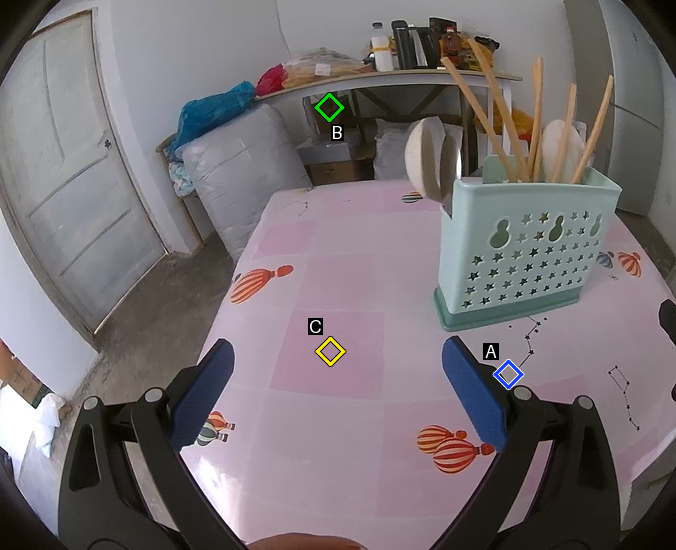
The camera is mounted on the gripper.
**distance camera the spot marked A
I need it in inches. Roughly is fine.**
It's 7 inches away.

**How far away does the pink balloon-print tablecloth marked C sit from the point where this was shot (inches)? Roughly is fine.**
It's about 9 inches away.

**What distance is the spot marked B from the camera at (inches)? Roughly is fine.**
Its depth is about 61 inches.

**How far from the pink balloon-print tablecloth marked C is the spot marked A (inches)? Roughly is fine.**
Approximately 7 inches.

